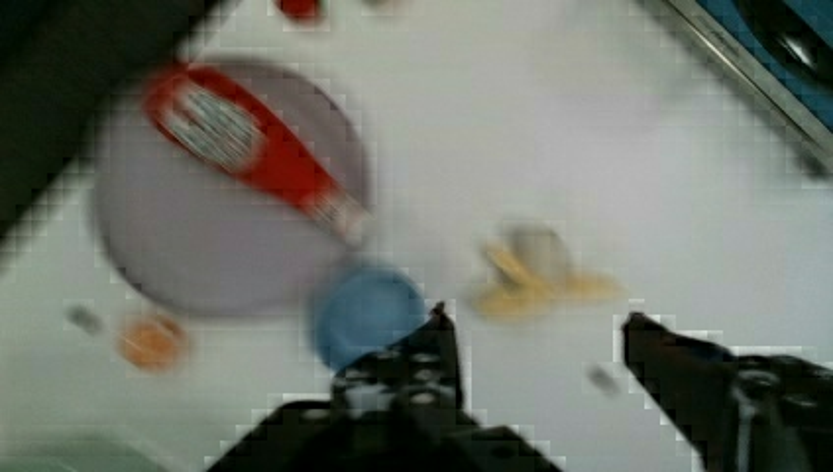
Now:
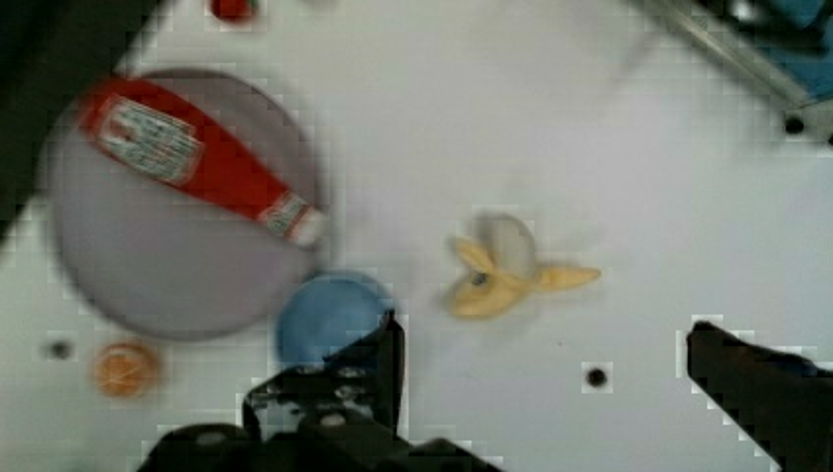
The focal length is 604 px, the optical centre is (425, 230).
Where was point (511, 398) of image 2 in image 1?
hidden
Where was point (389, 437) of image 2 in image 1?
on the gripper
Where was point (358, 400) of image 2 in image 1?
on the gripper
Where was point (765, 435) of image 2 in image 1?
on the gripper
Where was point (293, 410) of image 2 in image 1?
on the gripper
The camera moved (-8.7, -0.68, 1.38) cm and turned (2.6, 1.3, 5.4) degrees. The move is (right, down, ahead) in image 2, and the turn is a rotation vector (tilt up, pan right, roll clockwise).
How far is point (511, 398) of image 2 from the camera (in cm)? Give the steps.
Match in image 1: hidden, so can't triangulate
Depth ~ 56.5 cm
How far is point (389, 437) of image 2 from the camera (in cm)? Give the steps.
Match in image 1: it moves with the camera, so can't triangulate
Depth ~ 9.6 cm
